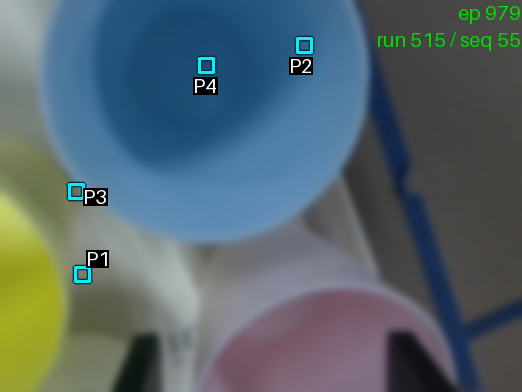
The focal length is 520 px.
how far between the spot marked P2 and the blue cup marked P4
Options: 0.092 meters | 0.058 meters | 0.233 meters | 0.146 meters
0.058 meters
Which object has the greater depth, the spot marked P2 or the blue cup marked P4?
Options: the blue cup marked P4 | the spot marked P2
the blue cup marked P4
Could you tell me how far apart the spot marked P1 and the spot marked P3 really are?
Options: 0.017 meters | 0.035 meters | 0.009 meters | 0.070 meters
0.035 meters
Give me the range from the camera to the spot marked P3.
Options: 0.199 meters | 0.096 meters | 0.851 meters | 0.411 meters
0.199 meters
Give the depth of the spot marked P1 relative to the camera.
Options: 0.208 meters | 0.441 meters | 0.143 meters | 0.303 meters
0.208 meters
